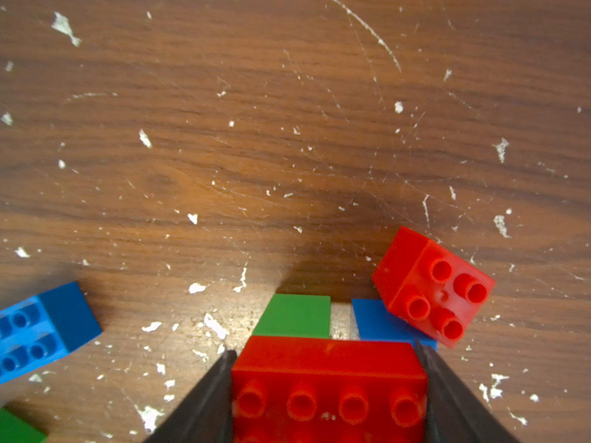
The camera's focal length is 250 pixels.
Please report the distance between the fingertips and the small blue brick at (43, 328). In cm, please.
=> 13.8
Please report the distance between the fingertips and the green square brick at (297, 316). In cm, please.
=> 2.4
